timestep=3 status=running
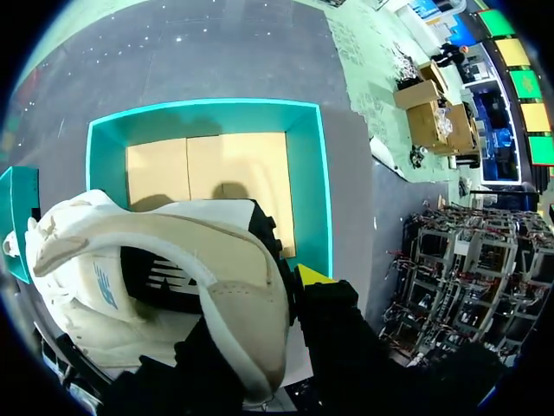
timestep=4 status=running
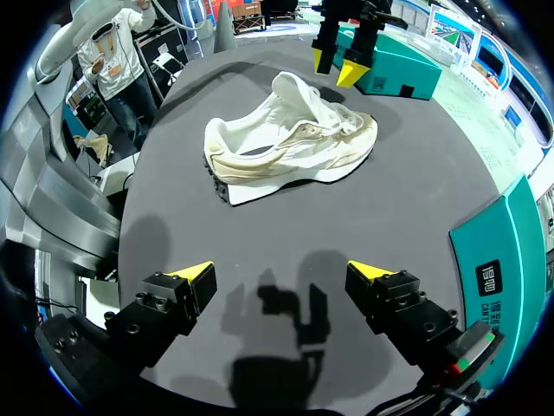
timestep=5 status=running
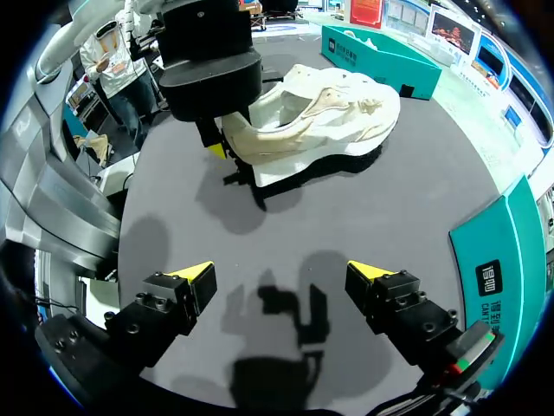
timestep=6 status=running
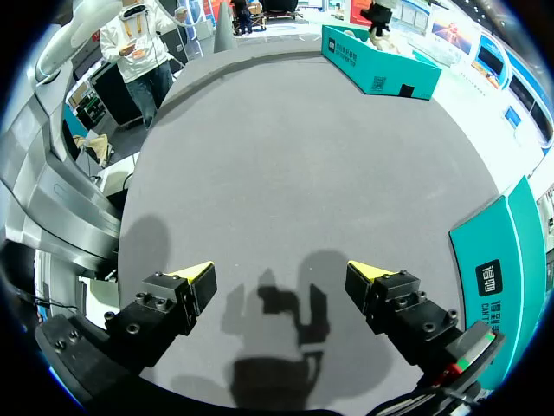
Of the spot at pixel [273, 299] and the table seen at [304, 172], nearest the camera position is the spot at pixel [273, 299].
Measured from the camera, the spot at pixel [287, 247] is 9.5 in away.
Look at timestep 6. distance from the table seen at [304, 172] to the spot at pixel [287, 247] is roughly 4.9 in
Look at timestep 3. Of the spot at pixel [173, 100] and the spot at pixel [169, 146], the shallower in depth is the spot at pixel [169, 146].
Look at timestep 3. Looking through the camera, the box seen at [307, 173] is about 12.7 in away.
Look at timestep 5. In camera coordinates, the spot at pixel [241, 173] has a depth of 12.0 in.
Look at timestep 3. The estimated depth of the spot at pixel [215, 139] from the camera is 13.3 in.
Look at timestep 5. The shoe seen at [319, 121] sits 8.1 in from the camera.
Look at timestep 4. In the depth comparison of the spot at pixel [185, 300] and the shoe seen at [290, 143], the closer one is the spot at pixel [185, 300].
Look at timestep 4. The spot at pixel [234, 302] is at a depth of 8.3 in.
